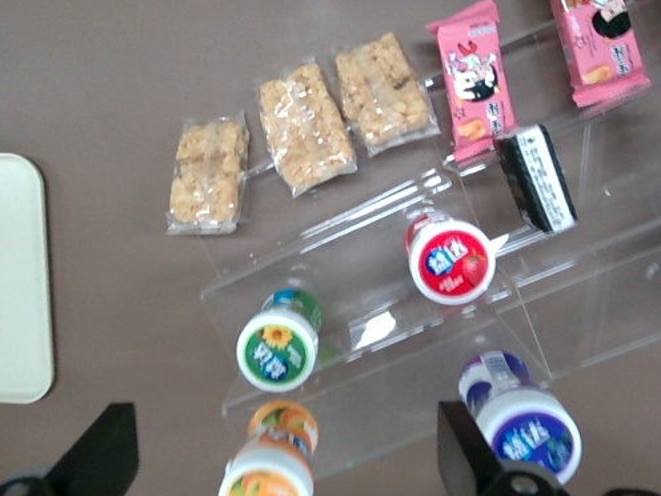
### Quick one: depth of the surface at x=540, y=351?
50.8 centimetres.

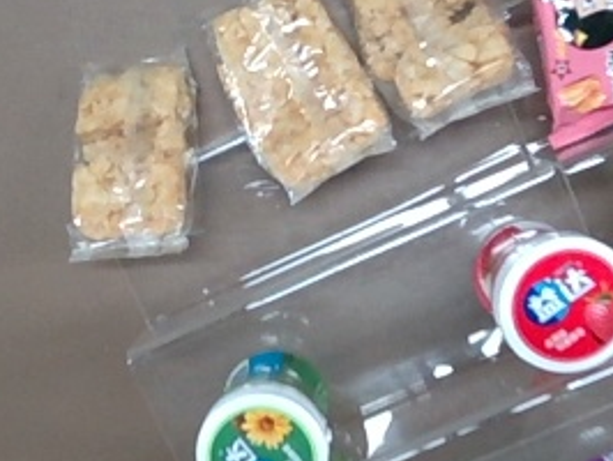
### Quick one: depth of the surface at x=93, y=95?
50.5 centimetres.

